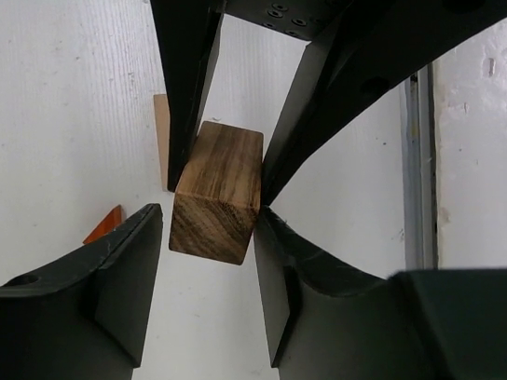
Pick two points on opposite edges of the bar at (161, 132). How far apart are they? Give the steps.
Actual span ≈ 8.2 cm
Edges: (161, 94), (161, 182)
Span in pixels = 182 − 94 = 88 px
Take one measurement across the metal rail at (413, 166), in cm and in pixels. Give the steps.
Actual span ≈ 3.2 cm
Edges: (402, 167), (433, 166)
Span in pixels = √((433 − 402)² + (167 − 166)²) = 31 px
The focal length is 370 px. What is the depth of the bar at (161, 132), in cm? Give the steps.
Distance from the camera = focal length × actual span ÷ span in pixels = 370 × 8.2 ÷ 88 = 34.5 cm
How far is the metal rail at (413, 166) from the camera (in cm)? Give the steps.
Distance from the camera = focal length × actual span ÷ span in pixels = 370 × 3.2 ÷ 31 = 38.2 cm
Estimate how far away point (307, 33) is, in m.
0.14
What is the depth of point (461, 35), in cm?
8.0
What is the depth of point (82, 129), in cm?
34.4
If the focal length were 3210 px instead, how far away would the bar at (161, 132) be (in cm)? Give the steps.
Distance from the camera = focal length × actual span ÷ span in pixels = 3210 × 8.2 ÷ 88 = 299.1 cm
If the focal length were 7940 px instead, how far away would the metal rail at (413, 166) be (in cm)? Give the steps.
Distance from the camera = focal length × actual span ÷ span in pixels = 7940 × 3.2 ÷ 31 = 819.6 cm
